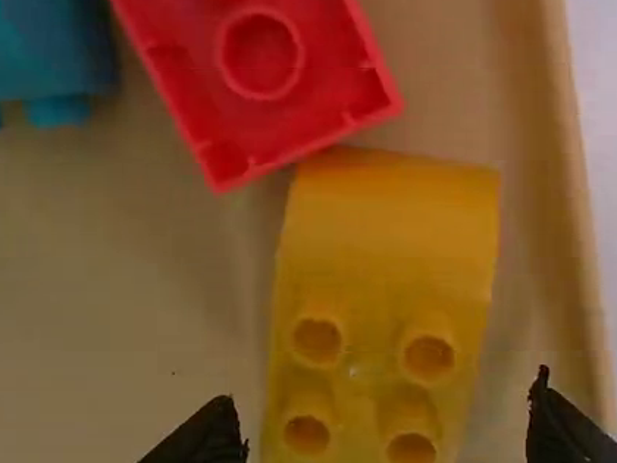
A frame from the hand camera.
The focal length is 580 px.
Input: Pixel <345, 282> is how far from the camera? Measure in mm. Return JSON.
Output: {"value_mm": 84}
Input: The red studded brick seen at <318, 77> is how far from the camera? Measure in mm. Return JSON.
Output: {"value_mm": 83}
Input: Pixel <594, 160> is how far from the camera? Measure in mm. Return JSON.
Output: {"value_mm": 93}
Input: Pixel <603, 450> is how far from the camera? Measure in mm. Return JSON.
Output: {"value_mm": 68}
